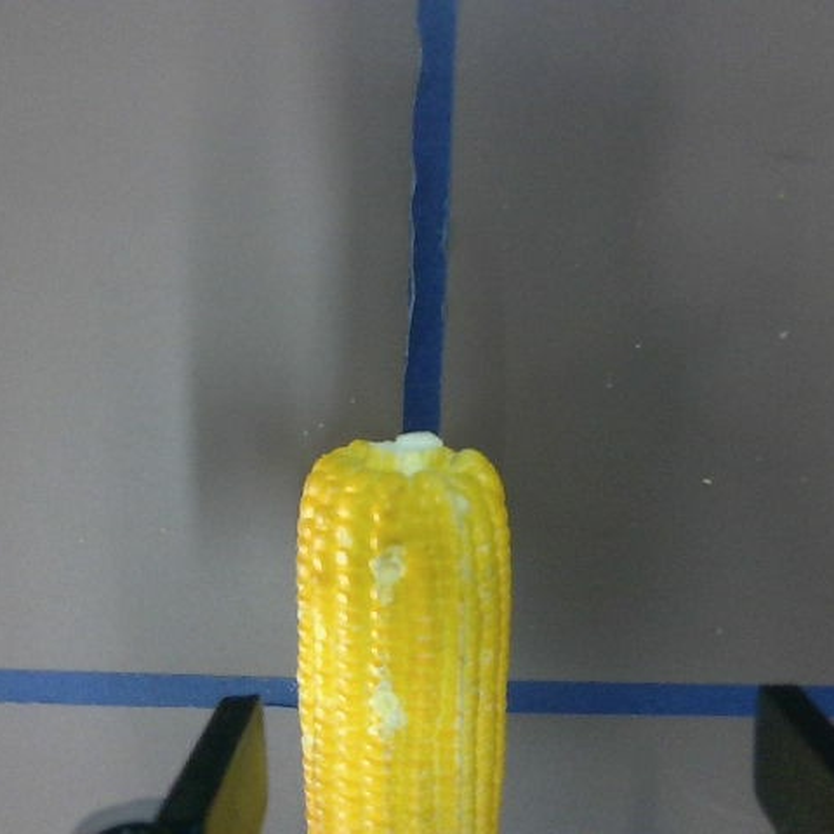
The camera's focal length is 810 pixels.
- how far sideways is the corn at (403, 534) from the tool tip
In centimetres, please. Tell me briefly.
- Just about 2.0 centimeters to the left.
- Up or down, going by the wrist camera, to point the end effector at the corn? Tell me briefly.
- Nudge it up.
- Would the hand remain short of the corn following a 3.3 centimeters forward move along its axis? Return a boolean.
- false
